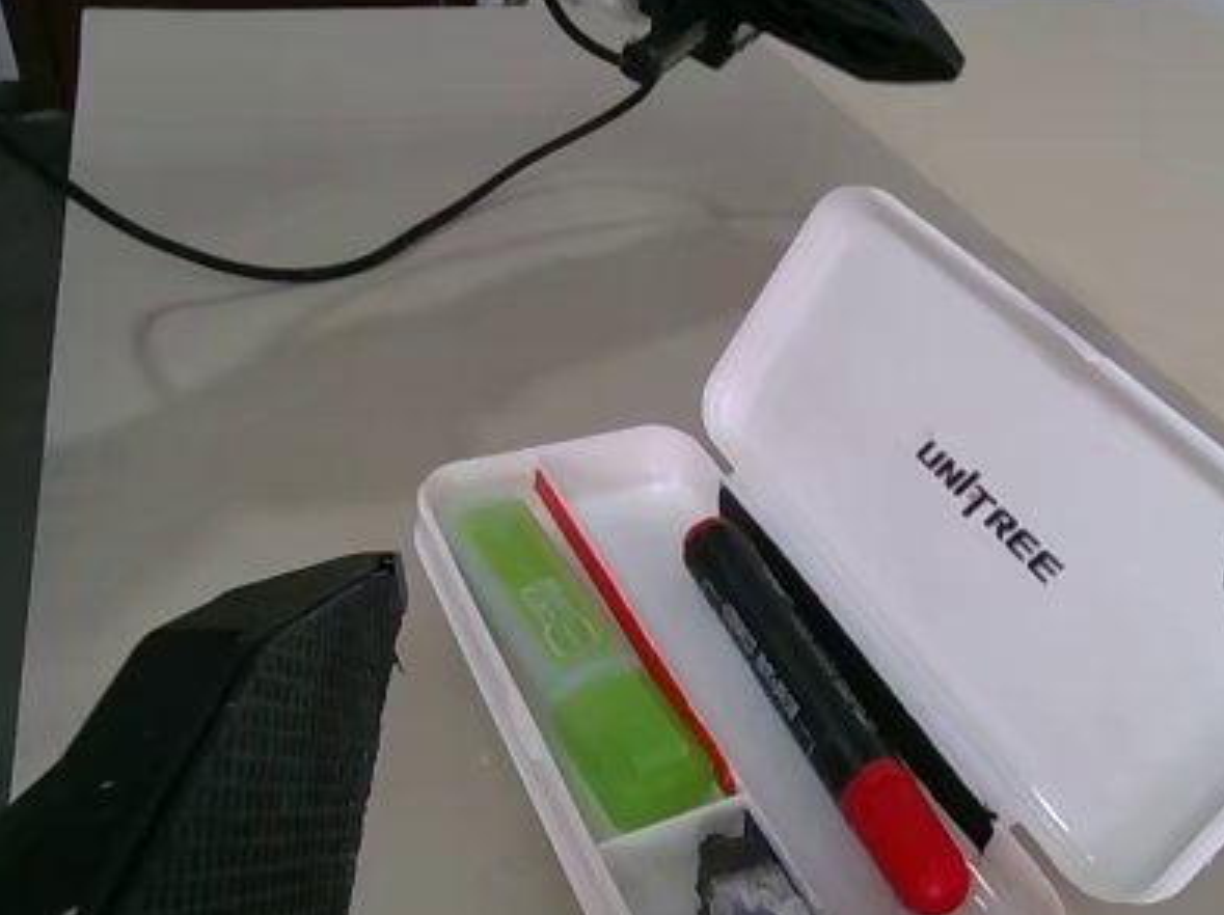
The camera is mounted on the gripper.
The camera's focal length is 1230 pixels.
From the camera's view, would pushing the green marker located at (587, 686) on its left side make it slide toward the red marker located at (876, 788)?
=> yes
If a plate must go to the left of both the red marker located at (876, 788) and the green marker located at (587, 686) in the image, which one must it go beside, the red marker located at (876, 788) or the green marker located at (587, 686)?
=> the green marker
